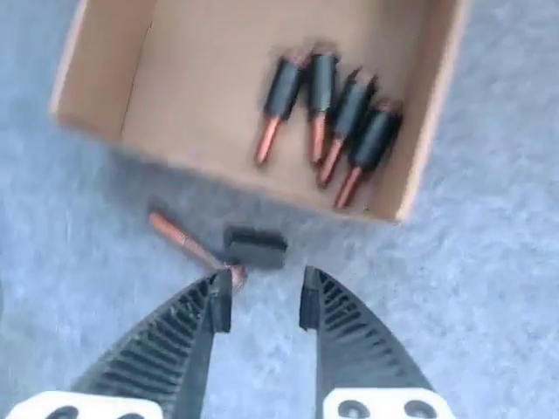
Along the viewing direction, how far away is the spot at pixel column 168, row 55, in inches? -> The depth is 10 inches.
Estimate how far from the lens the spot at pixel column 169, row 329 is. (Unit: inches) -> I'd estimate 4 inches.
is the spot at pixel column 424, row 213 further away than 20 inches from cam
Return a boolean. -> False
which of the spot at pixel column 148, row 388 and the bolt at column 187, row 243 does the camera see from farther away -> The more distant is the bolt at column 187, row 243.
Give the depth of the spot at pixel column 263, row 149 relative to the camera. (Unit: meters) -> Around 0.25 meters.
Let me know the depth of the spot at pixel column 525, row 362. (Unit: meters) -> Approximately 0.24 meters.
